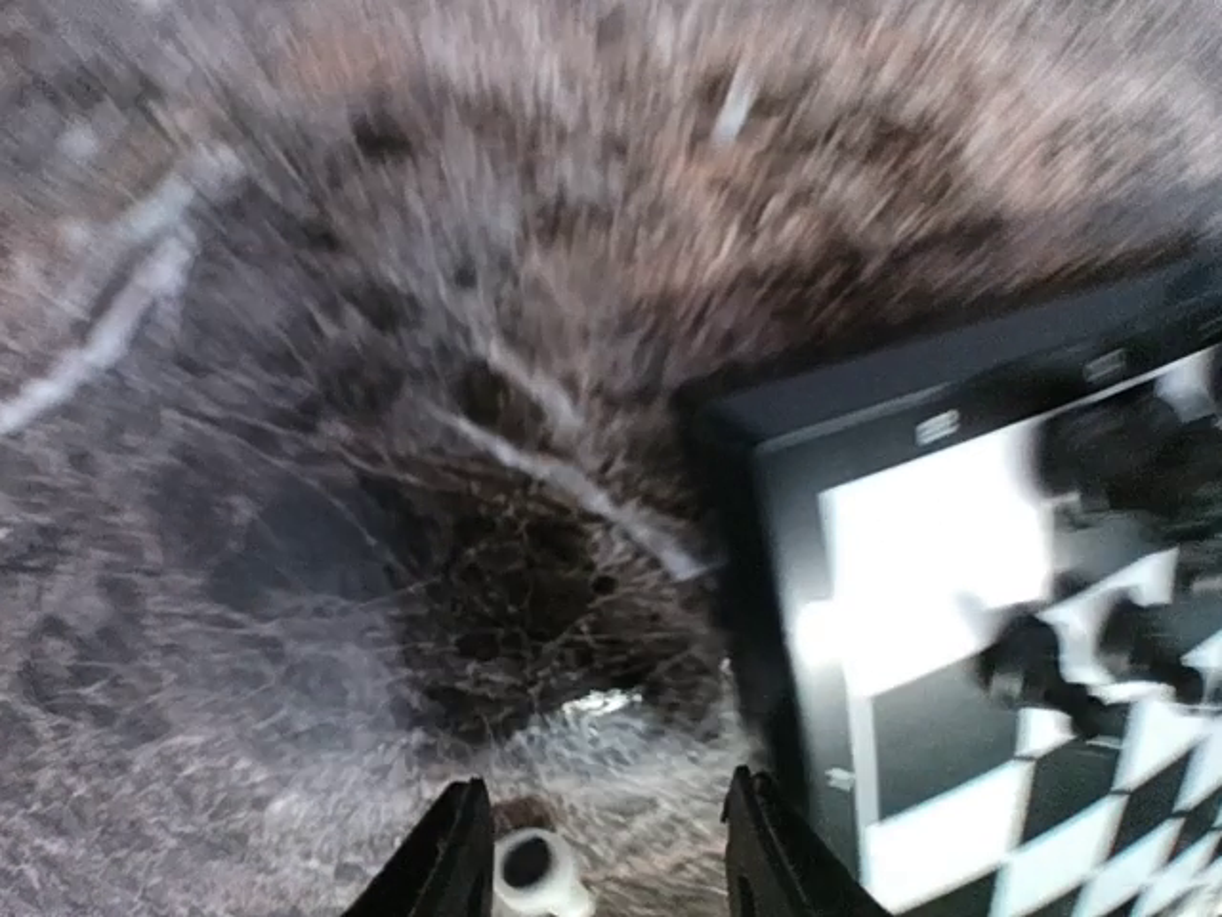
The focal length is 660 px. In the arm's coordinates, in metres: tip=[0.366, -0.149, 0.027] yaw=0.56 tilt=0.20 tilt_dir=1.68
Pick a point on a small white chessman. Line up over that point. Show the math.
Small white chessman: pixel (537, 877)
Spot straight below the gripper: (603, 763)
Gap right in the image: about -0.013 m
Gap up in the image: about -0.031 m
Image right, in the arm's axes = (cos(yaw), sin(yaw)) = (cos(0.56), sin(0.56)) = (0.847, 0.531)
Image up, in the arm's axes = (-sin(yaw), cos(yaw)) = (-0.531, 0.847)
Move = gap right * image right + gap up * image up = -0.013 * (0.847, 0.531) + (-0.031) * (-0.531, 0.847) = (0.005, -0.033) m
Goal = tip + move = (0.366, -0.149) + (0.005, -0.033) = (0.371, -0.182) m
Length of the move = sqrt(0.005^2 + (-0.033)^2) = 0.033 m
Lined up before moving (within 0.02 m)? 0.033 >= 0.02, so no
